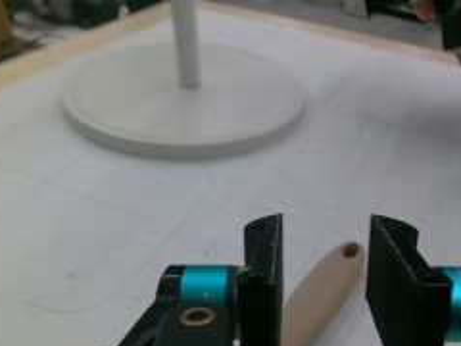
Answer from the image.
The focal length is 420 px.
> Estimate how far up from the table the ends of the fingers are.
about 0.093m
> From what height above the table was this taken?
about 0.174m
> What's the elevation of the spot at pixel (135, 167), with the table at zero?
about 0.000m
